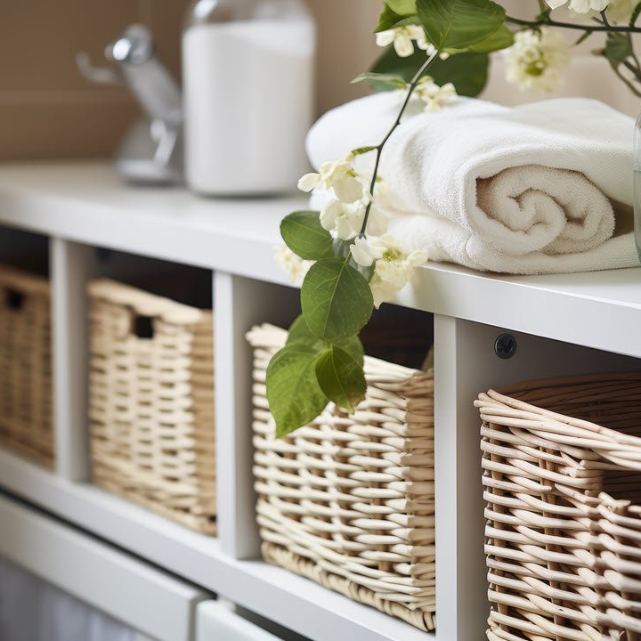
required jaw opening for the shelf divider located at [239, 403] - 0.03 m
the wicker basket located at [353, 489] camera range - 1.29 m
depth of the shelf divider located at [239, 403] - 1.41 m
